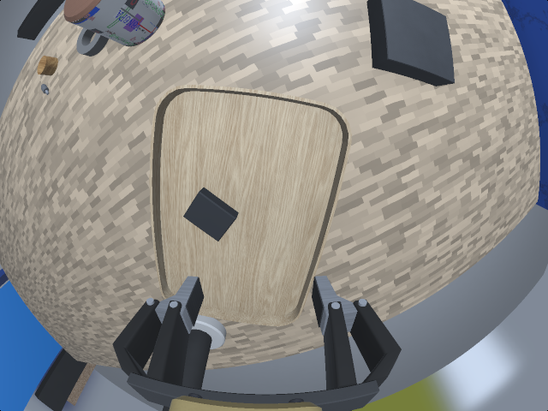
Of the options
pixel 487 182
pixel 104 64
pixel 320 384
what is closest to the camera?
pixel 104 64

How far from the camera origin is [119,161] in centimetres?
22.3

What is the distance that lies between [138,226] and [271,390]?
257.9 cm

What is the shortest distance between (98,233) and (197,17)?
340mm

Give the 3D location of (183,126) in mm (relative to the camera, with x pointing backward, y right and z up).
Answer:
(-210, -100, 88)

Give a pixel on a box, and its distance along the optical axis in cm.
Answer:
(410,41), 14.4 cm

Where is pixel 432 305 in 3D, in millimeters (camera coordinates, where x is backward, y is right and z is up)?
(-1344, 1382, -868)

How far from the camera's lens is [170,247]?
0.261 meters

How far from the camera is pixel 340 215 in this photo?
251mm

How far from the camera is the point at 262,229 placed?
0.253 metres

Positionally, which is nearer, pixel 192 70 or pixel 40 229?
pixel 192 70

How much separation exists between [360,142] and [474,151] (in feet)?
0.710

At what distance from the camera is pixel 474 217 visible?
257 mm

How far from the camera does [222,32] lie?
176 mm

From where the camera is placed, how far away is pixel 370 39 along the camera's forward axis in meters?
0.178

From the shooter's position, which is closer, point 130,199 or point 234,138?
point 234,138

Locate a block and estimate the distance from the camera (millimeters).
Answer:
(211, 214), 224 millimeters

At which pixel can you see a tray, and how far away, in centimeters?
(257, 179), 23.2 centimeters

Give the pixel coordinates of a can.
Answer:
(125, 27)

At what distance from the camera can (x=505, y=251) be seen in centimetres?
121.5

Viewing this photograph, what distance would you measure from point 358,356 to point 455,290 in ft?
3.586
